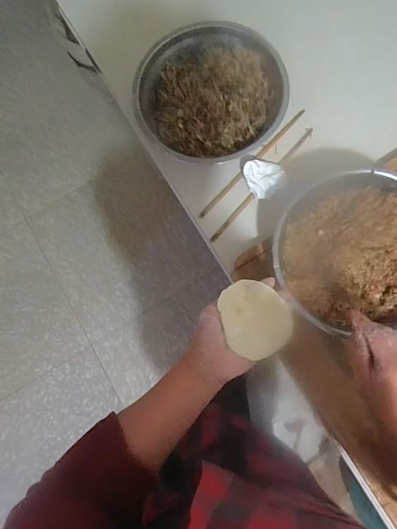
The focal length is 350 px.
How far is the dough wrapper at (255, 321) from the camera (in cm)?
45.5
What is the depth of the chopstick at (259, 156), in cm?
60.2
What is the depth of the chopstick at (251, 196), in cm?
60.4
